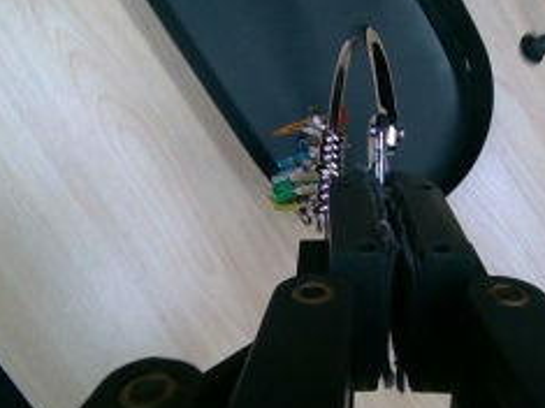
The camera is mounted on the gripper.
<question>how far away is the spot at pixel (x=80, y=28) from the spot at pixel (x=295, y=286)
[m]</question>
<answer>0.291 meters.</answer>
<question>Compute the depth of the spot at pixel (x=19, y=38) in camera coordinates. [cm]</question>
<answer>31.3 centimeters.</answer>
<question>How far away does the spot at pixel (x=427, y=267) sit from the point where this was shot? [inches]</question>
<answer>2.9 inches.</answer>
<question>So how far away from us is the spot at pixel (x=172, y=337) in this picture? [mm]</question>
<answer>328 millimeters.</answer>
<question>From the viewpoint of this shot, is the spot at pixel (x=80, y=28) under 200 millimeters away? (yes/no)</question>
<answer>No.</answer>
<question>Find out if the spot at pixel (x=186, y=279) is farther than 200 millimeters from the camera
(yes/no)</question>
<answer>Yes.</answer>
